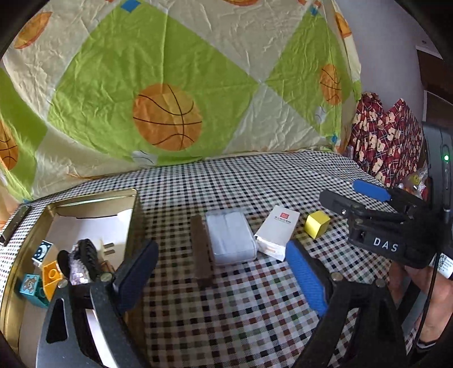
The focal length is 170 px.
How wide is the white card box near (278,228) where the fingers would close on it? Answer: Around 40 mm, I'd say.
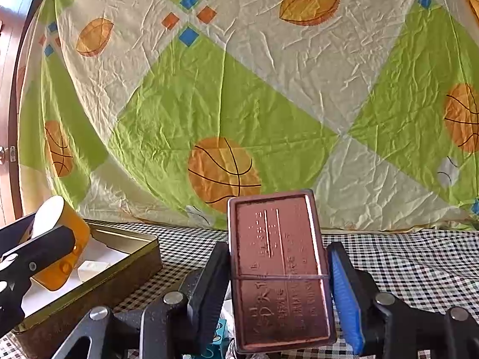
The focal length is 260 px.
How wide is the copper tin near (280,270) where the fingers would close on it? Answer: Around 42 mm, I'd say.
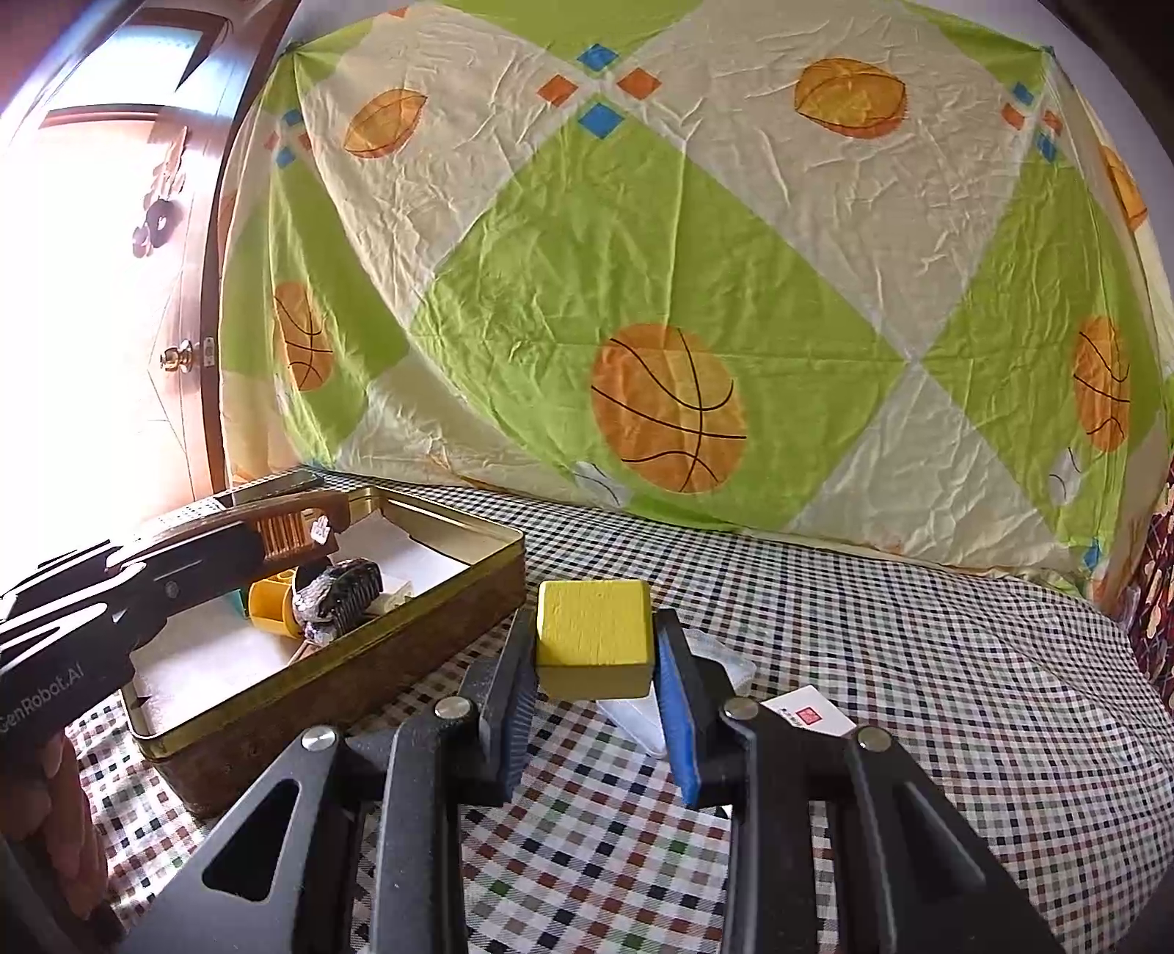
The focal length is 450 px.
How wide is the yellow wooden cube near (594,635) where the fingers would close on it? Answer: Around 28 mm, I'd say.
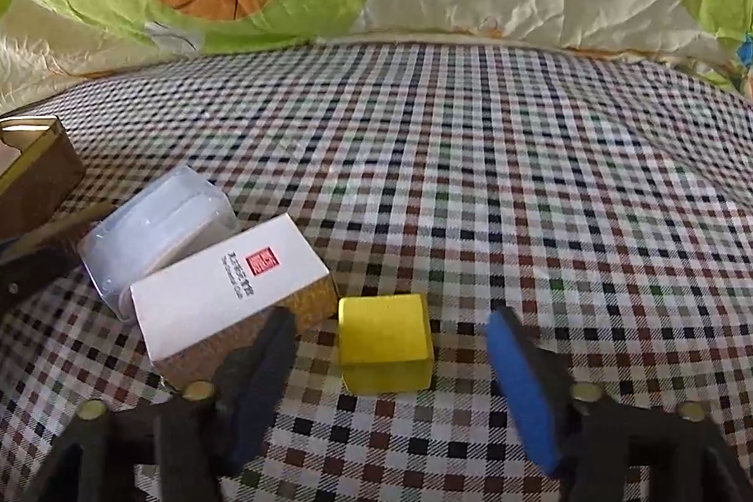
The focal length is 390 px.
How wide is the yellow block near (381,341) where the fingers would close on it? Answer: Around 29 mm, I'd say.
